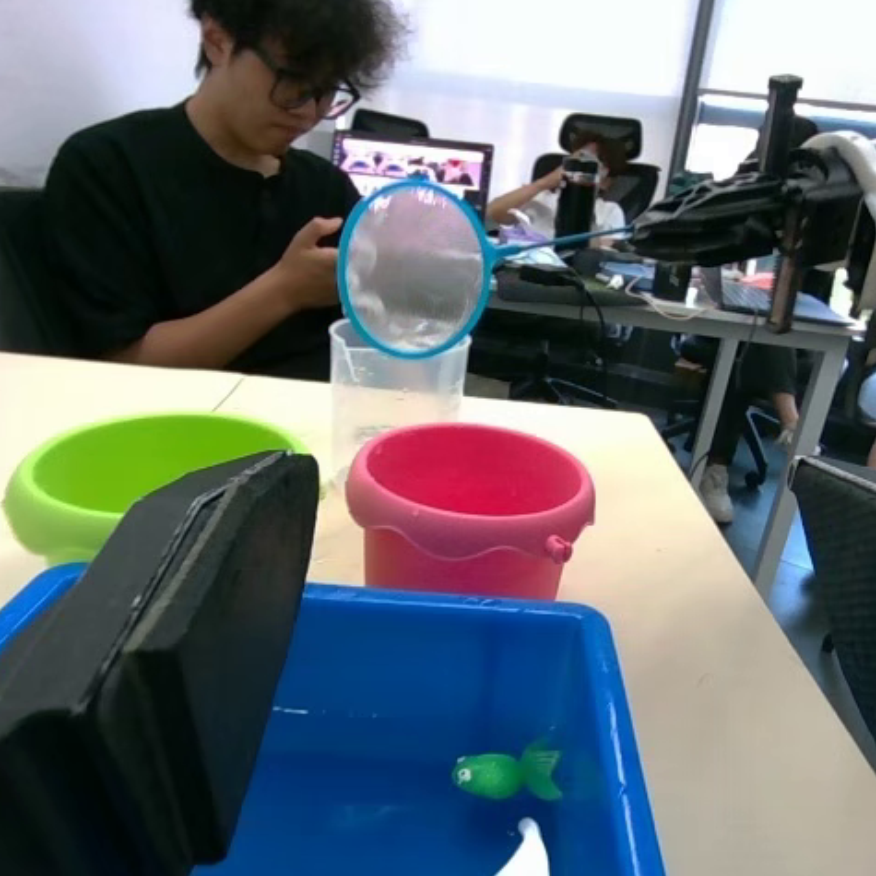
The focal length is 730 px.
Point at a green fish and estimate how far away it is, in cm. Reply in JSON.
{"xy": [497, 777], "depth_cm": 24.7}
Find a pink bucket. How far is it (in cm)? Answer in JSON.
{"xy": [428, 474], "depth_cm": 38.1}
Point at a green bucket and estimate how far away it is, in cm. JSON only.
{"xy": [96, 465], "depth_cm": 33.9}
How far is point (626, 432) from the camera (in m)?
0.663
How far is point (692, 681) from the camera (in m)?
0.366
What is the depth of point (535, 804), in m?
0.258
